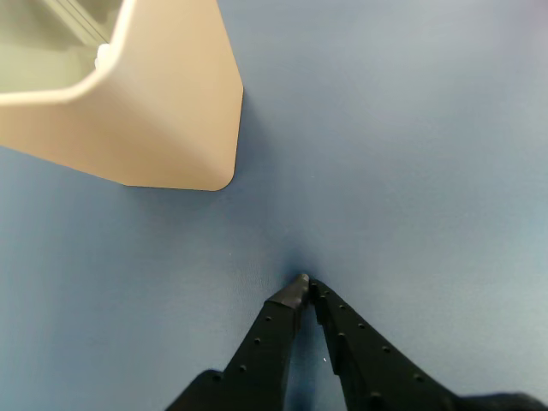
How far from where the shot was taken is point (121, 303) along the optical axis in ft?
0.50

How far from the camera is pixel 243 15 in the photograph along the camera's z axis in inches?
6.99

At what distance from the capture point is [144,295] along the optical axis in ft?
0.50

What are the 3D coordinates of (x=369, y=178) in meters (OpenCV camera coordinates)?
(0.039, -0.006, 0.145)

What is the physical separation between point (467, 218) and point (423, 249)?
0.072ft

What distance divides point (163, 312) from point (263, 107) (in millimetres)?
95

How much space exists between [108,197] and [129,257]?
0.100ft

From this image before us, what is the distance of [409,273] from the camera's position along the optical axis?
0.13 metres

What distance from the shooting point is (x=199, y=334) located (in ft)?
0.47

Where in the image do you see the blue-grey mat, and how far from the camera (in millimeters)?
[412,154], 143 millimeters

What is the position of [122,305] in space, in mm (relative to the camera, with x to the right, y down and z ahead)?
(-61, 47, 153)

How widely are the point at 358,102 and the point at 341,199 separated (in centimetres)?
4.1

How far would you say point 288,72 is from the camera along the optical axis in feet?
0.54

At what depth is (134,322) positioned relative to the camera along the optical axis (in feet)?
0.49

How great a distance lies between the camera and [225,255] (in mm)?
149
